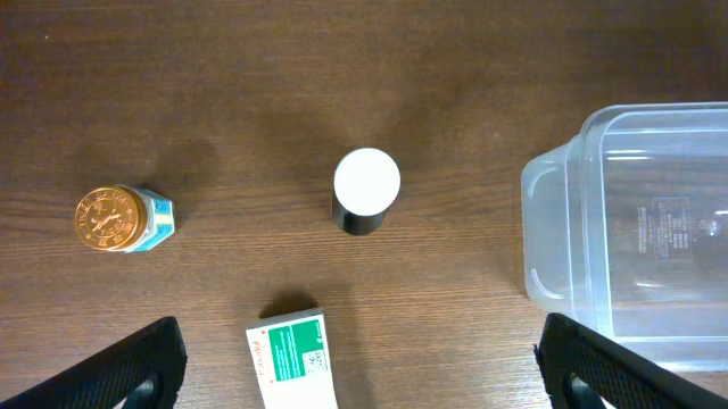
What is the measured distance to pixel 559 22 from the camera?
0.957 feet

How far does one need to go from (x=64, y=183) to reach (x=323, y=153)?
19.1 centimetres

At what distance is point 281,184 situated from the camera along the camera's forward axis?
10.80 inches

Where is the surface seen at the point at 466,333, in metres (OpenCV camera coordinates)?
(0.075, 0.095, 0.272)

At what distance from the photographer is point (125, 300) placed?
264 millimetres

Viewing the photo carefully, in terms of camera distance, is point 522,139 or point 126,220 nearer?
point 126,220

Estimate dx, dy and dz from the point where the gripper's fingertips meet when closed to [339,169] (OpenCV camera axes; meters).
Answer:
(-0.010, -0.050, 0.069)

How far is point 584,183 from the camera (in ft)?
0.608

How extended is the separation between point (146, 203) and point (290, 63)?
14.4 centimetres

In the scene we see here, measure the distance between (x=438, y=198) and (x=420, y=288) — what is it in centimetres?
6.8

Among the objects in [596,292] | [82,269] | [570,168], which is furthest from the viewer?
[82,269]

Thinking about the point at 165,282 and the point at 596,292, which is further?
the point at 165,282

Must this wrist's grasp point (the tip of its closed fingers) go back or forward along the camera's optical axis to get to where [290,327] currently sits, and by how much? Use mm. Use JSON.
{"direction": "forward", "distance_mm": 145}

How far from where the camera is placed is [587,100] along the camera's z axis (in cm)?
28.8

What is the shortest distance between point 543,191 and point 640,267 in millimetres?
95

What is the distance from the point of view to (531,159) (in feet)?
0.923

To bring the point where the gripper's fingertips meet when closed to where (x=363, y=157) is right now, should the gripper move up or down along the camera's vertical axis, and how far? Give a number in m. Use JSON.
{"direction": "up", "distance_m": 0.055}

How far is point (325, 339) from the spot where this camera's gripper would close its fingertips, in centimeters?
15.9

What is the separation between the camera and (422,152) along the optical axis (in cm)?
28.0

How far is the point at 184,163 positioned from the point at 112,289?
0.344 ft

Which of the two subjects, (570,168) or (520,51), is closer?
(570,168)

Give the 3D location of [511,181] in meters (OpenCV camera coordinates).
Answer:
(0.112, -0.019, 0.281)

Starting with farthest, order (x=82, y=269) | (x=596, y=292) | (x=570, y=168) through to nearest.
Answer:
(x=82, y=269)
(x=570, y=168)
(x=596, y=292)

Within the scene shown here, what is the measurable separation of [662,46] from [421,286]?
27.4cm

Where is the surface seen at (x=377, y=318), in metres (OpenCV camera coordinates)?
(0.009, 0.083, 0.270)

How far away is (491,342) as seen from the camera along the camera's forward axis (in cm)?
27.2

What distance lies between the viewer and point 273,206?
27.3 centimetres
